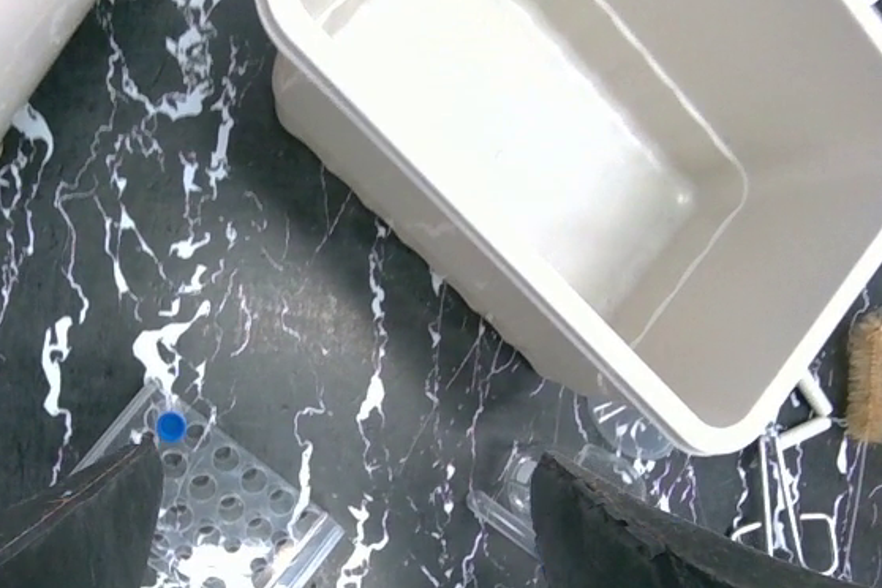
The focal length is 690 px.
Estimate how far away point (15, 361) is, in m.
0.357
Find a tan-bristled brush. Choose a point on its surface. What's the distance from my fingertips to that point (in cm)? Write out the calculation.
Where the fingertips would meet: pixel (340, 455), depth ≈ 14.9 cm
Tan-bristled brush: pixel (873, 342), depth ≈ 48.0 cm
Ahead = object depth - fingertip depth = 48.0 - 14.9 = 33.1 cm
Right of the fingertips ≈ 37.4 cm
Down from the fingertips ≈ -4.0 cm
Total distance = √(ahead² + right² + down²) = √(33.1² + 37.4² + (-4.0)²) = 50.1 cm
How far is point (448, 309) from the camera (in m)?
0.419
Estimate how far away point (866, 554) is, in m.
0.514
